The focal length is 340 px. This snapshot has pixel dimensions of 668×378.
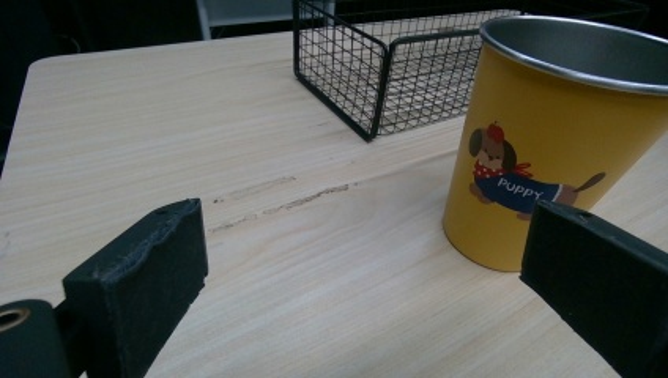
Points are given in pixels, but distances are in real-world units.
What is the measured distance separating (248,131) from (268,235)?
0.118 m

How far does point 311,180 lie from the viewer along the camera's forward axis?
23.6 centimetres

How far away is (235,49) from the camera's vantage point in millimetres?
427

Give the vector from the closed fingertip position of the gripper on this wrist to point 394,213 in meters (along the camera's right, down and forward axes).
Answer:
(0.028, 0.009, 0.103)

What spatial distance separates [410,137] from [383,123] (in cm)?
2.9

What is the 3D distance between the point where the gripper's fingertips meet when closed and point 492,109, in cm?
7.3

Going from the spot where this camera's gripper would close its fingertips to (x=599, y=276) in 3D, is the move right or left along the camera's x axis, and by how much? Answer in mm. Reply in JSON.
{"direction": "right", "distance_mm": 44}

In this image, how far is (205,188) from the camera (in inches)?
8.86

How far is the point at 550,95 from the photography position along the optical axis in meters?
0.118

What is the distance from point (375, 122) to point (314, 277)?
0.457ft

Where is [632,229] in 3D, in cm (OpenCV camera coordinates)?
(19.0, 2.6, 21.4)

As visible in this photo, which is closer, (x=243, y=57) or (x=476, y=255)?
(x=476, y=255)

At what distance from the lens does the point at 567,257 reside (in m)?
0.077

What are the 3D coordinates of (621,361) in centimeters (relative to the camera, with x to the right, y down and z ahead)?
(5.6, 3.3, 6.5)

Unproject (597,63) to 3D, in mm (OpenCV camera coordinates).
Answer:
(128, -60, 163)

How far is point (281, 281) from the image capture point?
173 mm

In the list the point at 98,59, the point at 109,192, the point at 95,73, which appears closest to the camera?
the point at 109,192

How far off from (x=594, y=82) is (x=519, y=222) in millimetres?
70

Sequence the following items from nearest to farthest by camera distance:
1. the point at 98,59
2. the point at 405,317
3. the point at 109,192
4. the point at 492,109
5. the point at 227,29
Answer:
the point at 492,109 < the point at 405,317 < the point at 109,192 < the point at 98,59 < the point at 227,29

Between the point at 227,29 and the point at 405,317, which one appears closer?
the point at 405,317

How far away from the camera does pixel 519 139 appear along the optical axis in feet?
0.443

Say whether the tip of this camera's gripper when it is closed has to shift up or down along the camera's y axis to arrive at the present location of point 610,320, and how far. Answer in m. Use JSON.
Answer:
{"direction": "down", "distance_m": 0.020}

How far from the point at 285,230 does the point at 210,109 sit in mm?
166

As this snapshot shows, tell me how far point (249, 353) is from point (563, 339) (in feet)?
0.466

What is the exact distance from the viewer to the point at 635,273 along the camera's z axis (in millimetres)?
62

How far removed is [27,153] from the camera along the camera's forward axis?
245 mm
